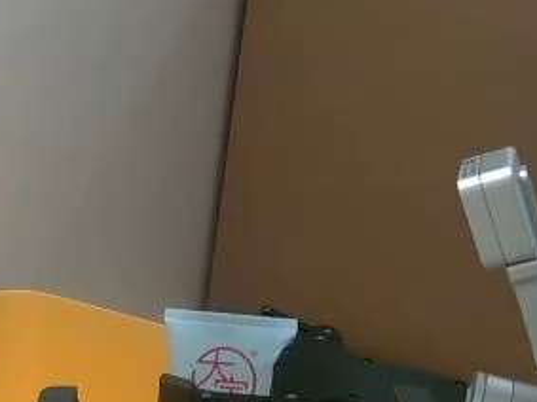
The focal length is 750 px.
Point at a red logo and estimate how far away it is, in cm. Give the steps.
Location: (226, 370)
Opposite edges: (194, 370), (255, 370)
Size in pixels = 255 - 194 = 61 px
Actual size ≈ 3.5 cm
Distance = focal length * actual size / size in pixels = 750 * 3.5 / 61 = 43.0 cm
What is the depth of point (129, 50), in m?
0.742
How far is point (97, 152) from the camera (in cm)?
73.5
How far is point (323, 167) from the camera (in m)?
0.913
